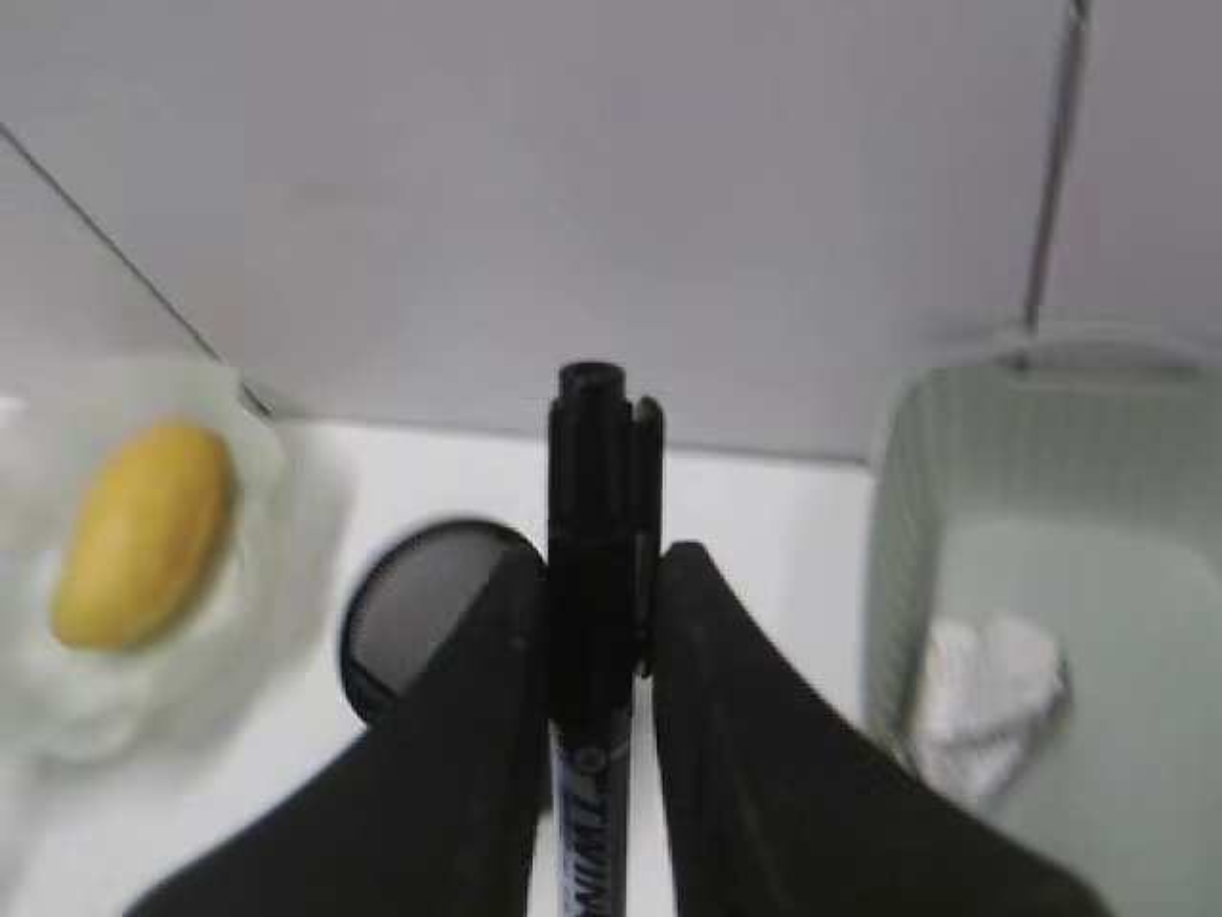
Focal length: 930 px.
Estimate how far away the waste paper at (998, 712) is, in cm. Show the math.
Actual span ≈ 5.2 cm
Opposite edges: (920, 698), (1057, 724)
Apparent span = sqrt((1057 - 920)^2 + (724 - 698)^2) = 139 px
Depth = focal length * actual span / apparent span = 930 * 5.2 / 139 = 34.8 cm
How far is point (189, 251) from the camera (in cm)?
43.3
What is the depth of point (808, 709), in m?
0.081
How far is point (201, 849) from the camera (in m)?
0.419
